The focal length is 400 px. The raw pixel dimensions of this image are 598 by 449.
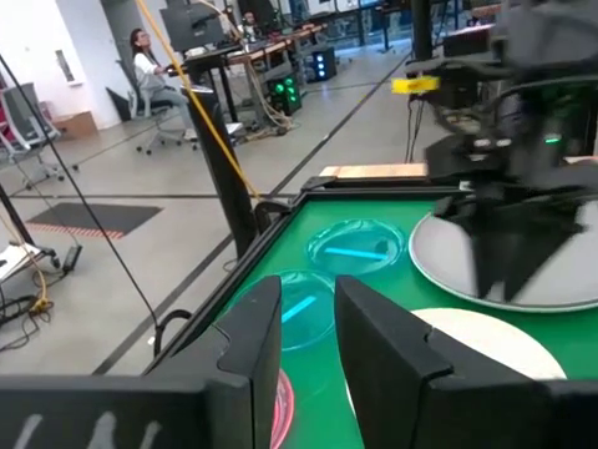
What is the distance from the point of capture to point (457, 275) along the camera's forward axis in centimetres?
52.6

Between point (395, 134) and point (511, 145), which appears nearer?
point (511, 145)

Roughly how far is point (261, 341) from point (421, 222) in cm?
59.5

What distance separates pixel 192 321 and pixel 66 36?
273.97 inches

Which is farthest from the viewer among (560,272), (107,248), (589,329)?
(107,248)

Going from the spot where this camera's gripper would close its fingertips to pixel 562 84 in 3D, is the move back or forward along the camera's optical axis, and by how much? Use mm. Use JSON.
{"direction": "forward", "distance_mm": 187}

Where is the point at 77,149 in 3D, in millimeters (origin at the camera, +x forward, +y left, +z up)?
(6062, 3438, 1173)

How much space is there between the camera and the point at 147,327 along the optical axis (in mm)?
2011

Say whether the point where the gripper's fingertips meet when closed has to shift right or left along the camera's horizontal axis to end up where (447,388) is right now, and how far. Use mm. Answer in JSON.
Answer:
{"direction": "right", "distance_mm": 17}

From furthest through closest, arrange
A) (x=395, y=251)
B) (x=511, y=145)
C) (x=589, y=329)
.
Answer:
(x=395, y=251), (x=589, y=329), (x=511, y=145)

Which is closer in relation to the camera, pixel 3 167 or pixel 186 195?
pixel 186 195

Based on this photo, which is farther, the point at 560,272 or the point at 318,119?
the point at 318,119

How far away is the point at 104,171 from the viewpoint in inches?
193.30

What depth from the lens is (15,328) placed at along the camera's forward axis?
2.226 m

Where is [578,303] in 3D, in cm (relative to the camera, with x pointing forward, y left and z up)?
(43.0, -28.8, -8.2)

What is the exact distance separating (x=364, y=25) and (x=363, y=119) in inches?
90.43

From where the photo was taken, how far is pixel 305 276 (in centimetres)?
58.0

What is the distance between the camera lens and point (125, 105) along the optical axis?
6.630 meters

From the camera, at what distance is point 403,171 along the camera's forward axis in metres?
0.877

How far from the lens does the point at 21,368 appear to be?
189.8 cm

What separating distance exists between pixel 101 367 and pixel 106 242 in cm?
148.6

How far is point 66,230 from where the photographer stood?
3441 mm

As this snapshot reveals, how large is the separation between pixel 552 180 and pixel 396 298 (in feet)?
0.855

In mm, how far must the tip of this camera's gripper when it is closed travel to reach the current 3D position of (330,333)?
389

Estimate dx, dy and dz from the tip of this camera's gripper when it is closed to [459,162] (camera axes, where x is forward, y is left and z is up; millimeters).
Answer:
(230, -128, 71)

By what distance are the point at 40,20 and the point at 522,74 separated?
23.512ft

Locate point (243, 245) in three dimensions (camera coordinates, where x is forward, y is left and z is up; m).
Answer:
(2.046, 0.284, -0.105)
